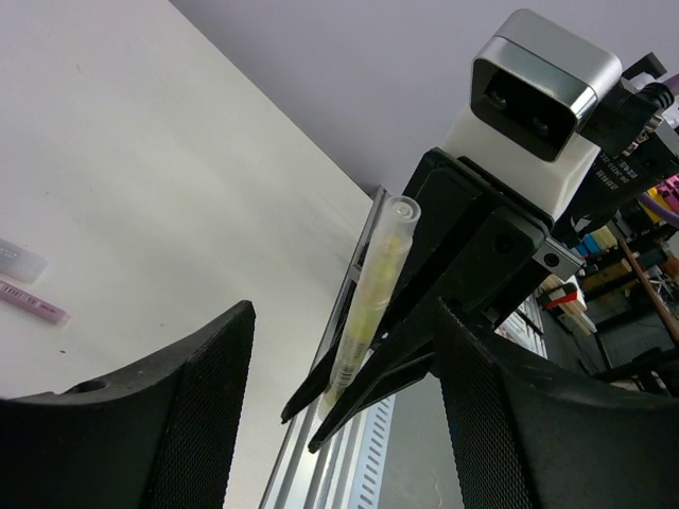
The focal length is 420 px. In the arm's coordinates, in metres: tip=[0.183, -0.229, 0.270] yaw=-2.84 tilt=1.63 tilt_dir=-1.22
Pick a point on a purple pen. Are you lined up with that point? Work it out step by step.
Purple pen: pixel (17, 297)
Going straight down, the gripper lands at: (109, 480)
Error right in the image: about -0.111 m
Error up in the image: about 0.102 m
Image right, in the arm's axes = (cos(yaw), sin(yaw)) = (cos(-2.84), sin(-2.84)) = (-0.955, -0.297)
Image up, in the arm's axes = (-sin(yaw), cos(yaw)) = (0.297, -0.955)
Move = error right * image right + error up * image up = -0.111 * (-0.955, -0.297) + 0.102 * (0.297, -0.955) = (0.136, -0.064) m
Target = tip + move = (0.183, -0.229) + (0.136, -0.064) = (0.319, -0.293) m
Length of the move = sqrt(0.136^2 + (-0.064)^2) = 0.150 m
Lined up (within 0.02 m)? 0.150 >= 0.02, so no
